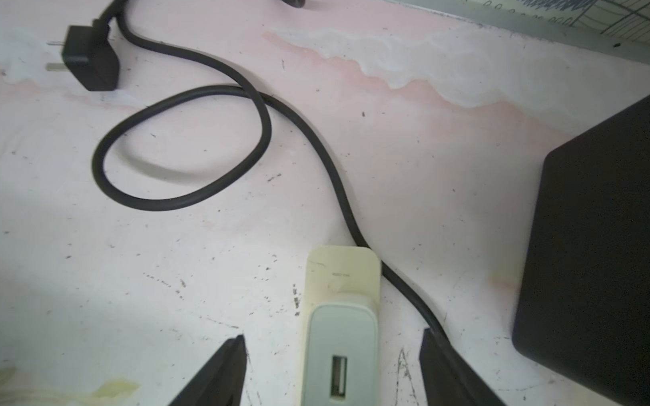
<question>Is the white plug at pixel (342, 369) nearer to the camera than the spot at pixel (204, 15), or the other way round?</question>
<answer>the white plug at pixel (342, 369)</answer>
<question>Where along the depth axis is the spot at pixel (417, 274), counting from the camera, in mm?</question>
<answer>192 mm</answer>
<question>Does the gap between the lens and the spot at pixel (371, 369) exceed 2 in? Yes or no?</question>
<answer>yes</answer>
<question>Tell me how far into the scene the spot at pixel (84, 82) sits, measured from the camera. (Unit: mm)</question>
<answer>205 mm</answer>
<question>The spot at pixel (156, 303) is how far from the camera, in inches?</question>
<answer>7.5 in</answer>
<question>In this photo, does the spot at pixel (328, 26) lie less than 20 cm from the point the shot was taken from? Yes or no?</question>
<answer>no</answer>
